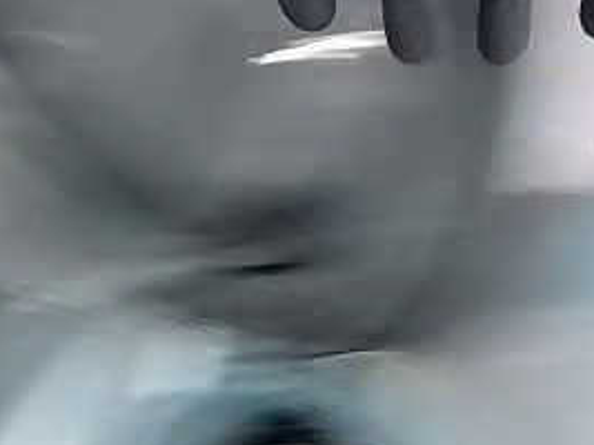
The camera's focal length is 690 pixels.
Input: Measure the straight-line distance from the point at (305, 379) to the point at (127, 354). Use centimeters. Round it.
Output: Around 14 centimeters, point to point.
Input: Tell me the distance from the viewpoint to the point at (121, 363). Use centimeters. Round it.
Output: 53 centimeters or so.
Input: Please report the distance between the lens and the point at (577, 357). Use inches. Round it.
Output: 14 inches or so.
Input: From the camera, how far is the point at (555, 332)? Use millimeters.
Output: I'd estimate 352 millimeters.
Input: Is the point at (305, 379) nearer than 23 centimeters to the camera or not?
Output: no
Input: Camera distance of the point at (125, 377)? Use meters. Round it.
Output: Approximately 0.53 meters.
